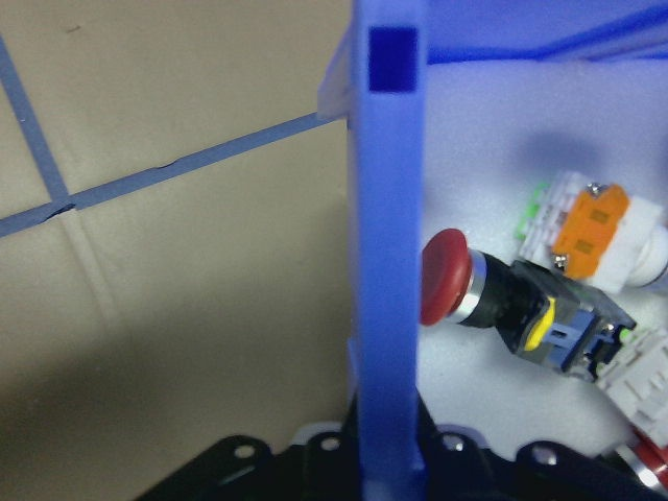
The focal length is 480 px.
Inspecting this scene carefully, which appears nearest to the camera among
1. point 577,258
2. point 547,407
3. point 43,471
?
point 577,258

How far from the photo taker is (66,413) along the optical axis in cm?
27.4

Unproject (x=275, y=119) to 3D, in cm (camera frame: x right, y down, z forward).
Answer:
(-4.3, -8.9, 32.6)

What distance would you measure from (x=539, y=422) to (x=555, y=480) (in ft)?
0.45

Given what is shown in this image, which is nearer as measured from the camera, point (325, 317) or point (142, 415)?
point (142, 415)

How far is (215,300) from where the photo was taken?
30.3 centimetres

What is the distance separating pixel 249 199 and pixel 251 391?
0.12 metres

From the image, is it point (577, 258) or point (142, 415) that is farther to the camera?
point (142, 415)

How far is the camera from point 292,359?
1.022ft

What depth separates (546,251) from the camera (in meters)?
0.19

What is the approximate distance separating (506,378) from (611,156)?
4.17 inches

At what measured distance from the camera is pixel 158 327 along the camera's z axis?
11.51 inches

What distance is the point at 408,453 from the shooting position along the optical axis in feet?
0.32

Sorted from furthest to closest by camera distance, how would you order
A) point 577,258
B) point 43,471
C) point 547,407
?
point 43,471 → point 547,407 → point 577,258

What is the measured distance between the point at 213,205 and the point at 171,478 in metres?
0.23

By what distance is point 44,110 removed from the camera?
28.9cm

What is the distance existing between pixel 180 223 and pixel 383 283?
0.24m

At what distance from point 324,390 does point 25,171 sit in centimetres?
22.4

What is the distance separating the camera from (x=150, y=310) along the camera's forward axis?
0.29 meters

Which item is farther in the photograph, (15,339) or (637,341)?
(15,339)

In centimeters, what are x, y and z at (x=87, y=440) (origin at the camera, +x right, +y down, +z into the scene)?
(-14.3, 10.9, 27.5)

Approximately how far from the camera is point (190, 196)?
0.31m

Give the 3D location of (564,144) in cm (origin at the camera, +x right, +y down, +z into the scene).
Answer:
(9.5, -4.5, 20.2)
